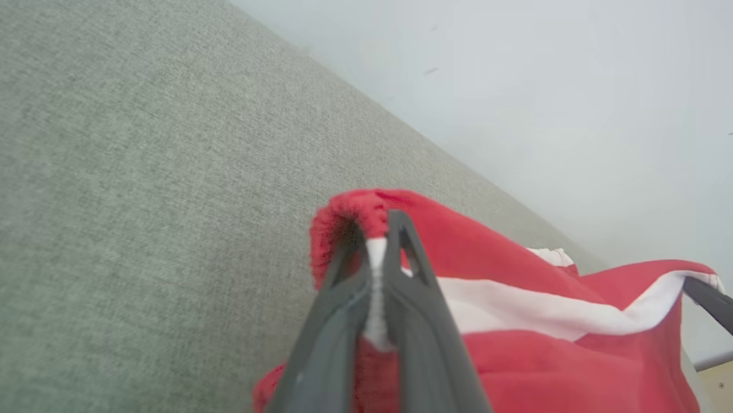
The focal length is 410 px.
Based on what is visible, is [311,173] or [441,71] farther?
[441,71]

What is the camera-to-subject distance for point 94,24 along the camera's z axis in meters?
0.16

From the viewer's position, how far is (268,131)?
192mm

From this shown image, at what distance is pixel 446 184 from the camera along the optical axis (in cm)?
31.2

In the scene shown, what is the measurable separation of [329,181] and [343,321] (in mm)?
134

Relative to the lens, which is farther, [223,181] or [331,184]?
[331,184]

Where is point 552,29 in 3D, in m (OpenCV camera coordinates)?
(0.198, -0.188, 0.427)

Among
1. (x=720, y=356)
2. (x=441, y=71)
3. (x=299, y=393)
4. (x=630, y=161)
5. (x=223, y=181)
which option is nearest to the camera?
(x=299, y=393)

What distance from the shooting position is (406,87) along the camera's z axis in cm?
47.1

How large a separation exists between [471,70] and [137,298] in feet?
1.42

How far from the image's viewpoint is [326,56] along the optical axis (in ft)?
1.45

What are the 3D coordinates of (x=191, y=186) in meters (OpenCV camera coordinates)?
(-0.062, -0.007, 0.144)

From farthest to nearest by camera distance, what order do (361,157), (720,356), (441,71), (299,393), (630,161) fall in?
1. (720,356)
2. (630,161)
3. (441,71)
4. (361,157)
5. (299,393)

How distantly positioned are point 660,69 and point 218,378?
1.840 feet

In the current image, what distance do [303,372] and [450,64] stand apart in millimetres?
444

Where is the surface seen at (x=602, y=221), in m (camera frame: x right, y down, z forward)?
(0.382, 0.024, 0.644)

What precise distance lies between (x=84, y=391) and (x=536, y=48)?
48.3 cm

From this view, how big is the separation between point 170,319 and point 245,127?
96 millimetres

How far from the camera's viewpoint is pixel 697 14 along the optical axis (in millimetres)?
416

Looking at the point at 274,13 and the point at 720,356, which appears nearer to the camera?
the point at 274,13

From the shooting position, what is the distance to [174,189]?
138mm

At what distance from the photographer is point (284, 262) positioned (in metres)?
0.15

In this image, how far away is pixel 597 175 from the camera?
57.5cm
